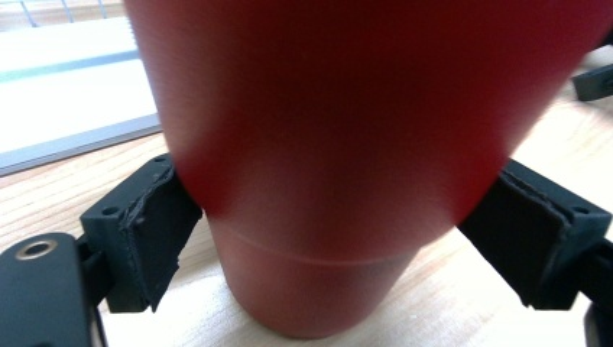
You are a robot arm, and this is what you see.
- The point at [19, 229] and the point at [512, 253]: which one is nearer to the camera?
- The point at [512, 253]
- the point at [51, 61] or the point at [402, 262] nearer to camera
- The point at [402, 262]
- Which lies at the greater depth: the point at [554, 246] or the point at [153, 143]?
- The point at [153, 143]
- what's the real distance the point at [554, 246] to the point at [153, 143]
- 187 mm
- Estimate depth: the point at [249, 297].
- 95 mm
